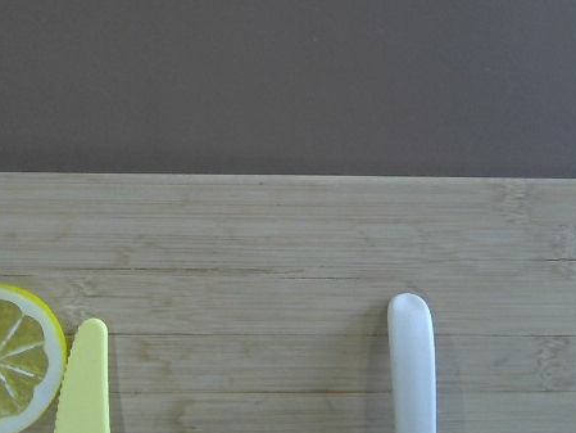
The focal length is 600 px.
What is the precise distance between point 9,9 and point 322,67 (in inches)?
5.41

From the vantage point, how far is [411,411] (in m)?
0.229

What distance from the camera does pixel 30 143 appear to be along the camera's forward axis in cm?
25.9

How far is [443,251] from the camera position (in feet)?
0.802

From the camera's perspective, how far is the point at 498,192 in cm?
24.5

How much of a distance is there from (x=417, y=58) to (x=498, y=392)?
0.146 metres

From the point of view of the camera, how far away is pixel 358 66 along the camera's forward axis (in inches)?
10.26

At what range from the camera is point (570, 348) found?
0.798ft

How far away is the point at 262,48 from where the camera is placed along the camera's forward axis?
261 mm

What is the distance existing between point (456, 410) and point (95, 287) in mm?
152

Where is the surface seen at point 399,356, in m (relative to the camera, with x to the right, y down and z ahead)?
(0.043, 0.054, 0.232)

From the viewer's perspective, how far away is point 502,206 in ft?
0.805

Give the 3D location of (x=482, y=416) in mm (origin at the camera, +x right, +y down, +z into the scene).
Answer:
(79, 81, 242)

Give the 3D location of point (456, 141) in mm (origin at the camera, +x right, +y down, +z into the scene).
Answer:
(74, -33, 259)

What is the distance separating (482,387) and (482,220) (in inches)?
2.68

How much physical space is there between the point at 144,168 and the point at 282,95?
0.067 m

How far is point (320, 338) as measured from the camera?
24.3cm

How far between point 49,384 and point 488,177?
19.8cm
